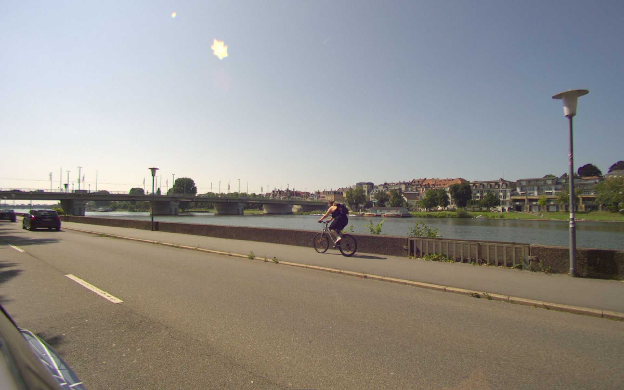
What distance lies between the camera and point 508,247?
795cm

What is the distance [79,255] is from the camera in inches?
417

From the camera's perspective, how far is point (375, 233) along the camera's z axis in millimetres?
11049

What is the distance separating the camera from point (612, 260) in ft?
21.9

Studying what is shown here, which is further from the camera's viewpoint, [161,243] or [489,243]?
[161,243]

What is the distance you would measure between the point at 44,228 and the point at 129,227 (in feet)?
15.5

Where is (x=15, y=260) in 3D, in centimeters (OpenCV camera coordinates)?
(-829, 185, 922)

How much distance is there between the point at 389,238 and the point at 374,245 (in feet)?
1.87

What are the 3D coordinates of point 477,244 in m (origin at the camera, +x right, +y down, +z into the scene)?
(4.47, 1.28, 8.50)

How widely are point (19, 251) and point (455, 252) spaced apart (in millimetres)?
14607

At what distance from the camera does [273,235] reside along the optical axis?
13345 millimetres

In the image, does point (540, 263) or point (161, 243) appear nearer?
point (540, 263)

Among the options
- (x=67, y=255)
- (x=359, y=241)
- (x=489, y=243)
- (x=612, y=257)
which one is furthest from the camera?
(x=67, y=255)

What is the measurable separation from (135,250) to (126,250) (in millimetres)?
401

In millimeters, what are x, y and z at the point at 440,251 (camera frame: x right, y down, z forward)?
(3748, 1576, 9139)

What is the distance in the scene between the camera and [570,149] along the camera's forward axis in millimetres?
6982

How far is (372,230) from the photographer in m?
11.3

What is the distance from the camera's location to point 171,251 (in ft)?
41.5

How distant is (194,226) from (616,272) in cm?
1711

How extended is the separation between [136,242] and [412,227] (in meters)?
12.8

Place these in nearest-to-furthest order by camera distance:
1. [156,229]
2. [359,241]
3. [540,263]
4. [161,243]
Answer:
[540,263], [359,241], [161,243], [156,229]

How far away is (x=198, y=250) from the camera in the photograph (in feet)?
39.2

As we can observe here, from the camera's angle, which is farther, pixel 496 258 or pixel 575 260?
pixel 496 258
